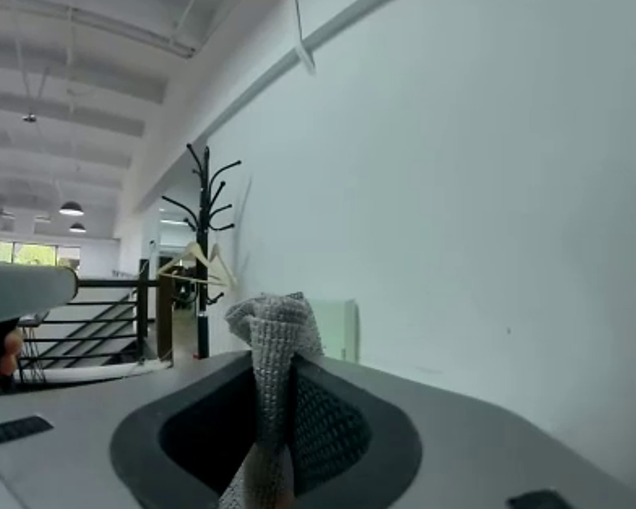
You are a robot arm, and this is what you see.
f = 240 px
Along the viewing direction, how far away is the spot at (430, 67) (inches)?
23.7 in

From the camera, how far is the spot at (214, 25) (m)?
1.580 m

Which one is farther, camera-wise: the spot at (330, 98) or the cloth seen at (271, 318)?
The spot at (330, 98)

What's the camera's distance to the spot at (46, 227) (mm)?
3752 mm

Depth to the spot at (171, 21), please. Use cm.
145.4 cm

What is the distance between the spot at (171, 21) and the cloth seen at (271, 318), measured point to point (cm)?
288.9 cm

